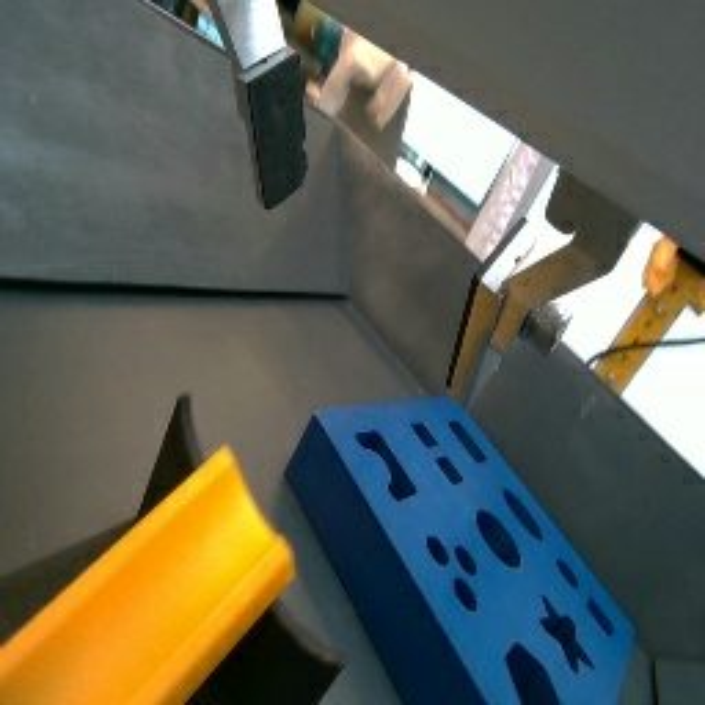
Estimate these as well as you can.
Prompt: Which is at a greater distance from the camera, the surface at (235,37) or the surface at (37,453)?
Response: the surface at (37,453)

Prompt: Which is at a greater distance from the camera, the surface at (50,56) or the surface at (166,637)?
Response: the surface at (50,56)

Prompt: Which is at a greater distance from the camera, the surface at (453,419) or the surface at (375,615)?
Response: the surface at (453,419)

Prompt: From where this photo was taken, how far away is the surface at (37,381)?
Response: 263 mm

